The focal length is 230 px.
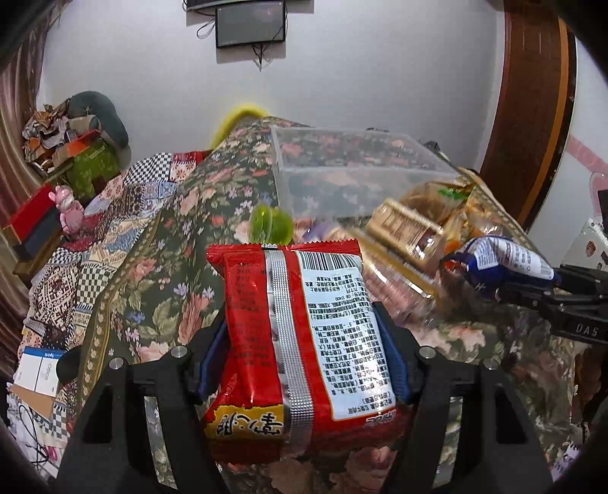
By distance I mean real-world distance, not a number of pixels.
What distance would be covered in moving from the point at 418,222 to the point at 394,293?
6.9 centimetres

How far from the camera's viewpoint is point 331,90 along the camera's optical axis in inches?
49.00

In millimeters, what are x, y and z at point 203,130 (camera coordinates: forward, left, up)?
(1265, 645, 738)

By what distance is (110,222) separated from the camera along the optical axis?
57.4 cm

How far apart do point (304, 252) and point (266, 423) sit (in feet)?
0.258

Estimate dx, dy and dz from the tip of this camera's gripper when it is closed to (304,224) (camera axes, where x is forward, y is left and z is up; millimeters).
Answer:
(152, 0, 60)

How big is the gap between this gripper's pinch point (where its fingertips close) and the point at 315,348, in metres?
0.048

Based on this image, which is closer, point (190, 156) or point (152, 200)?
point (152, 200)

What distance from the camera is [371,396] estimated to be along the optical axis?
6.9 centimetres

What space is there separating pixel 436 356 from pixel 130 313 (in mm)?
304

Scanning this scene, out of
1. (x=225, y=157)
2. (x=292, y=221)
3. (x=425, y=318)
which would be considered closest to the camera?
(x=425, y=318)

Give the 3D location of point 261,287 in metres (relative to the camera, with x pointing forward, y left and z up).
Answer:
(0.097, 0.018, -0.018)

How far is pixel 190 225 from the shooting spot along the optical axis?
0.321 m

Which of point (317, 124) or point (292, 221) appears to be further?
point (317, 124)

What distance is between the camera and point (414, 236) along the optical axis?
185 millimetres

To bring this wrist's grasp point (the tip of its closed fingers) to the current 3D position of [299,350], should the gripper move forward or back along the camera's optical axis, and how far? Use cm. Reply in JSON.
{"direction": "back", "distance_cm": 4.9}

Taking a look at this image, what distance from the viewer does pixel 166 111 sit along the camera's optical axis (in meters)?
1.109

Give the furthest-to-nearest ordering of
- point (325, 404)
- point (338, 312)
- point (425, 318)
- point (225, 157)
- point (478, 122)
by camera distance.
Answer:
1. point (478, 122)
2. point (225, 157)
3. point (425, 318)
4. point (338, 312)
5. point (325, 404)

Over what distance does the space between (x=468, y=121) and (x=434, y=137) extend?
17.46 inches

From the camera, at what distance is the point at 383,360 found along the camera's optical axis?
0.079m

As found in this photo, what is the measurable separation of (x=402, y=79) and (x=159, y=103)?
1621 millimetres

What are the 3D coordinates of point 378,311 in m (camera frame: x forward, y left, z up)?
(0.099, -0.033, -0.030)

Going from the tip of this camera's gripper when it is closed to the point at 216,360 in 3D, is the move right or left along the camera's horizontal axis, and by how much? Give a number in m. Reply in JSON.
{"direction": "left", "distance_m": 0.032}

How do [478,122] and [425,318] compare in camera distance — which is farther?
[478,122]

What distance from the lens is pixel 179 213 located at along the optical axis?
0.362m

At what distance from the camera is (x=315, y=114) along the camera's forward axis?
53.05 inches

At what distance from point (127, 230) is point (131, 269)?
37.1 cm
